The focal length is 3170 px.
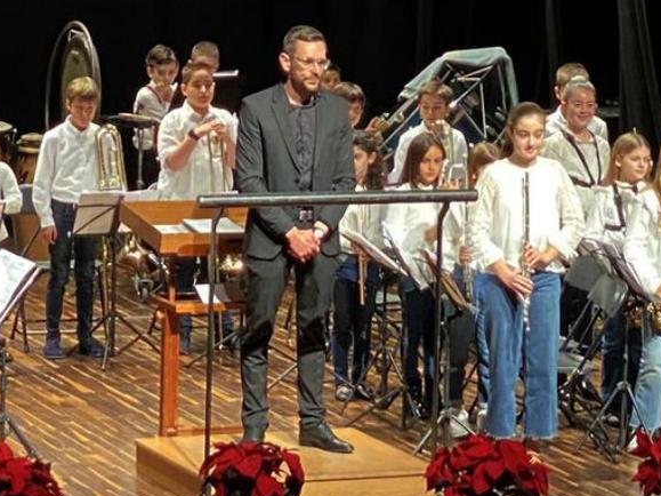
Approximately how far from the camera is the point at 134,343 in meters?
19.3

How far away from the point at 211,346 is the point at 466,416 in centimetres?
349

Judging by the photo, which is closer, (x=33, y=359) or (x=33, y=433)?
(x=33, y=433)

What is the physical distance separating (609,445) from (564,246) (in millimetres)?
1238

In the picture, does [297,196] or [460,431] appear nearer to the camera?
[297,196]

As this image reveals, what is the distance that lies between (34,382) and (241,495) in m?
7.11

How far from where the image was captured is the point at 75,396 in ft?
56.2

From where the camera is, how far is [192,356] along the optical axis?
18.8 meters

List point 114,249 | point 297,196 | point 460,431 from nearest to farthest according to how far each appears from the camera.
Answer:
point 297,196 → point 460,431 → point 114,249

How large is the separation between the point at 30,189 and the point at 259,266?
7.01m

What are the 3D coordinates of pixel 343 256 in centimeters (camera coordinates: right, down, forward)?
(7, 5, 1682)

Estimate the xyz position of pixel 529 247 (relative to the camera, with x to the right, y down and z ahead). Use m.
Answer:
(0.91, 0.00, 14.46)

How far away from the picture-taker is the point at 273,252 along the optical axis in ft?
43.6

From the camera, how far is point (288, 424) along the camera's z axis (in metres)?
15.9

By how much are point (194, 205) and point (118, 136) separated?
388 cm

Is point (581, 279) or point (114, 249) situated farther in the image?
point (114, 249)

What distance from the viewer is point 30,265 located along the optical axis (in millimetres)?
13898

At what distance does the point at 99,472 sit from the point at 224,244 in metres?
1.29

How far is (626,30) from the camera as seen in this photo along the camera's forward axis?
21.6m

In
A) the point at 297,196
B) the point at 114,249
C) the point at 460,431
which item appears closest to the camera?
the point at 297,196

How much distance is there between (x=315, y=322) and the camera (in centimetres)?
1347

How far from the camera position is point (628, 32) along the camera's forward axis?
21627 millimetres

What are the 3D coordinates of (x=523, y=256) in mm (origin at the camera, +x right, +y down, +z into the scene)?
(883, 39, 14510)
